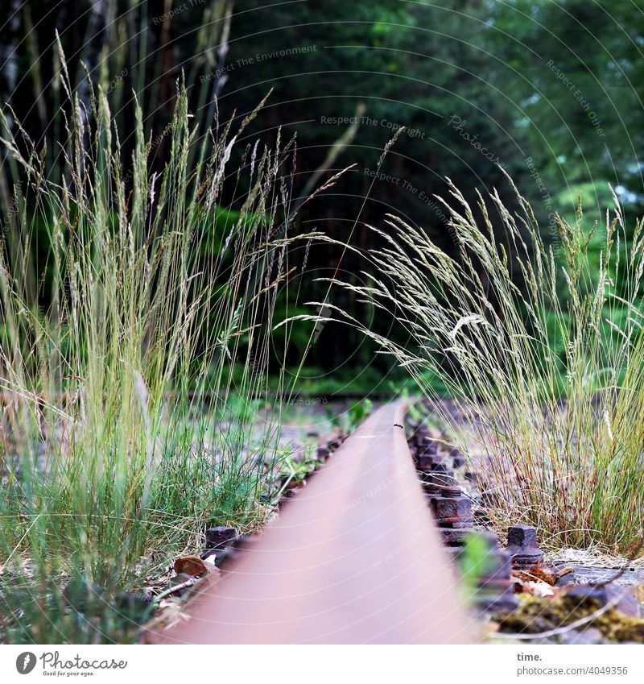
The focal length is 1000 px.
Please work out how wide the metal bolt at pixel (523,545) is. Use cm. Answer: 3.8 cm
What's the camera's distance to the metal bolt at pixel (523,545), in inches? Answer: 50.0 in
